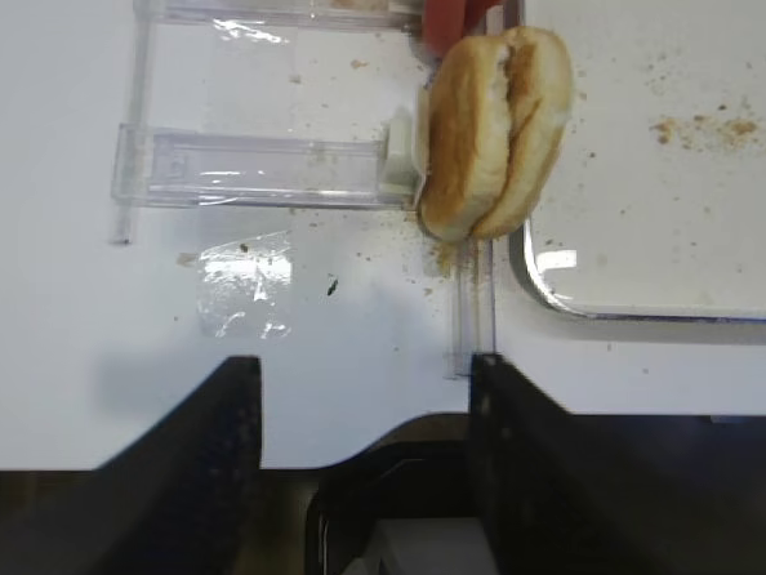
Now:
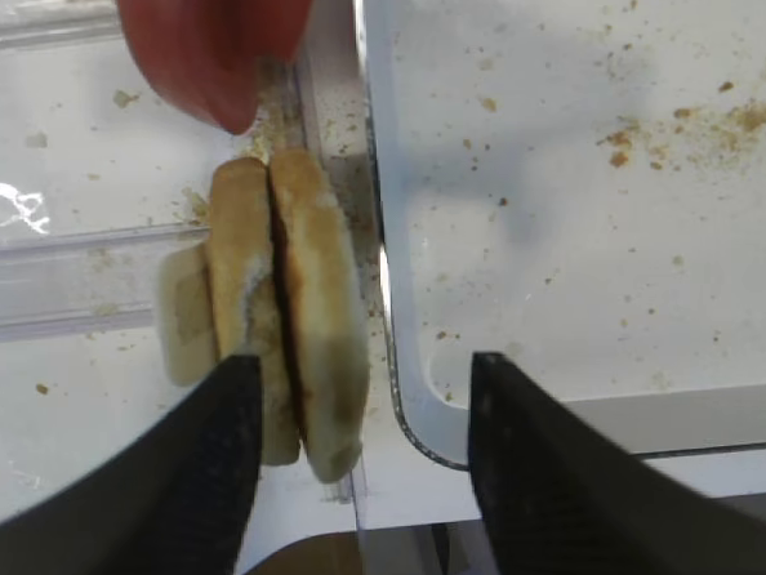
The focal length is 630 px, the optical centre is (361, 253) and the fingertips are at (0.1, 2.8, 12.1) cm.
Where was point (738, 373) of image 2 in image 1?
[759, 299]
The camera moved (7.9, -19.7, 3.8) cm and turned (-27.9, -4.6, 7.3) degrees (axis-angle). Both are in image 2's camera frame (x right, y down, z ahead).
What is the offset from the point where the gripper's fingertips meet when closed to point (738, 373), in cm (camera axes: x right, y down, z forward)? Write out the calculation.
Match in image 1: (759, 299)
Lens distortion: small
Without the rotation = (759, 299) rotated by (27.9, 4.6, -7.3) degrees = (868, -98)
Shift in y = -98 − 373 = -471 px
Pixels from centre = -98 − 253 = -351 px
Depth = (focal length × move down − pixels from centre × move ahead) ÷ shift = (630 × (-19.7) − (-351) × 3.8) ÷ (-471) = (-12411 − (-1333.8)) ÷ (-471) = -11077.2 ÷ (-471) = 23.5 cm
Right of the camera ≈ 13.8 cm
Down from the camera ≈ 4.4 cm
From the fingertips = (right, down, depth) − fingertips = (13.8, 4.4, 23.5) − (0.1, 2.8, 12.1) = (13.7, 1.6, 11.4) cm
If I closed now, would that point be between the fingertips? no
